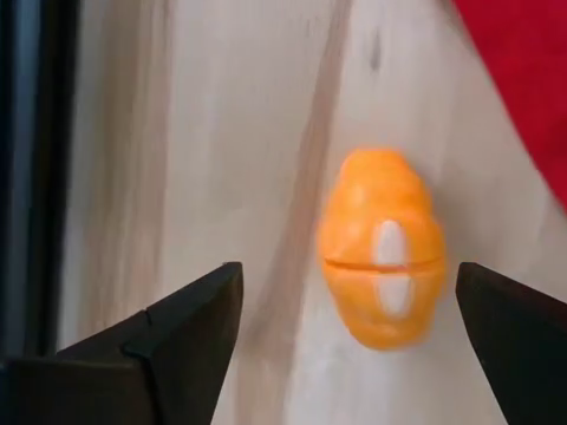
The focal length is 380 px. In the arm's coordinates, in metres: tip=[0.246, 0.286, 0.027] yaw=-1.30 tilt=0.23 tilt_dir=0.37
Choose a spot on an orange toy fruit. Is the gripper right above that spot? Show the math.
Orange toy fruit: at (380, 241)
Going straight down, the gripper lands at: (357, 275)
Offset right in the image ≈ 0.007 m
Offset up in the image ≈ 0.010 m
Image right, in the arm's axes = (cos(yaw), sin(yaw)) = (cos(-1.30), sin(-1.30)) = (0.267, -0.964)
Image up, in the arm's axes = (-sin(yaw), cos(yaw)) = (0.964, 0.267)
Move = offset right × image right + offset up × image up = 0.007 × (0.267, -0.964) + 0.010 × (0.964, 0.267) = (0.012, -0.004) m
Target = tip + move = (0.246, 0.286) + (0.012, -0.004) = (0.258, 0.282) m
Distance to move = √(0.012² + (-0.004)²) = 0.013 m
Lined up (within 0.02 m)? 0.013 < 0.02, so yes
